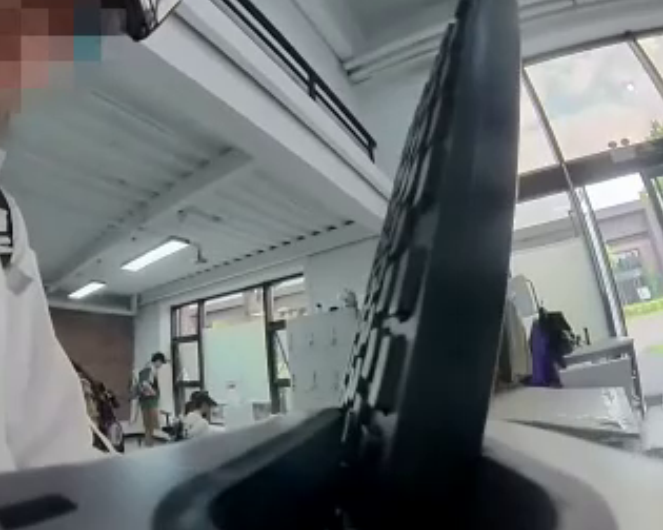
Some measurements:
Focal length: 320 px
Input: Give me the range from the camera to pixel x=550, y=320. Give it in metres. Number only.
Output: 2.42
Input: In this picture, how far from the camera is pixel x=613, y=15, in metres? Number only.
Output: 2.63
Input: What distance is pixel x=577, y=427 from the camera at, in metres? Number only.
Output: 1.32
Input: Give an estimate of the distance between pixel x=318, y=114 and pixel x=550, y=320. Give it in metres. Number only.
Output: 2.66
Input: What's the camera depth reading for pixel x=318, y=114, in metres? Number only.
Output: 2.39
